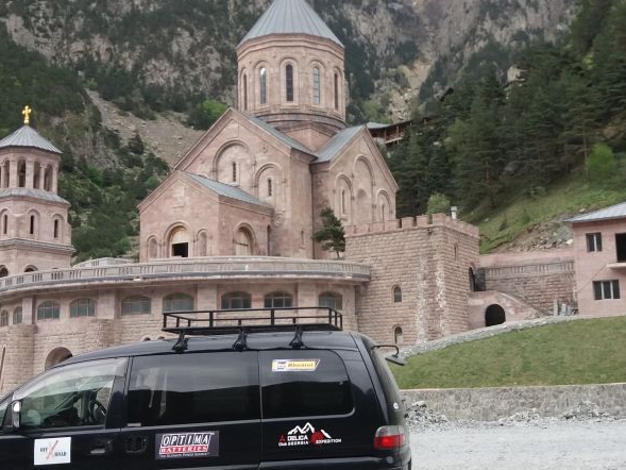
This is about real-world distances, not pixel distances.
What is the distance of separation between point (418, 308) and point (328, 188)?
37.1ft

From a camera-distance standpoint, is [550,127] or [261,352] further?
[550,127]

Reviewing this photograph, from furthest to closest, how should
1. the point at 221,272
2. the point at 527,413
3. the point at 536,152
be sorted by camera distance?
1. the point at 536,152
2. the point at 221,272
3. the point at 527,413

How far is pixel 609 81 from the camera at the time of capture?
58.5 m

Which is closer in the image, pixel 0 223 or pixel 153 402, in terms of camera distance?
pixel 153 402

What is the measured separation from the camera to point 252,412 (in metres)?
8.28

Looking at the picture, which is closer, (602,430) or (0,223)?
(602,430)

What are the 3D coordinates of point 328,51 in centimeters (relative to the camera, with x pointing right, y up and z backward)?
(105, 1179, -5503)

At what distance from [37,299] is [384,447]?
127 ft

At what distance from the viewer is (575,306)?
130 feet

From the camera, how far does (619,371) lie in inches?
1098

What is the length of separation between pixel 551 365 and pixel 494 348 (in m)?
3.87

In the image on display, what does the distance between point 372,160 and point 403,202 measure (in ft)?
51.6

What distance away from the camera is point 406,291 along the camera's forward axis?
42134mm

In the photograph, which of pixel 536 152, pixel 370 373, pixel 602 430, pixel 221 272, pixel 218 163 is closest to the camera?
pixel 370 373

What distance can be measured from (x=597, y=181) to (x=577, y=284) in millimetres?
18878

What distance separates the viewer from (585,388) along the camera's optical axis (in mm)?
25209

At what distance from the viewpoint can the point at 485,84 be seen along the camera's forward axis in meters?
73.6

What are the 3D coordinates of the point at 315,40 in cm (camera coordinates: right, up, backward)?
(16, 1229, -5427)

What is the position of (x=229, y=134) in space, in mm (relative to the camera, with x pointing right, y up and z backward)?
(-4906, 5909, -50642)

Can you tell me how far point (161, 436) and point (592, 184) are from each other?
51.3 m

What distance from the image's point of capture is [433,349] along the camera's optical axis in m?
35.7

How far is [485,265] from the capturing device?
4486 cm
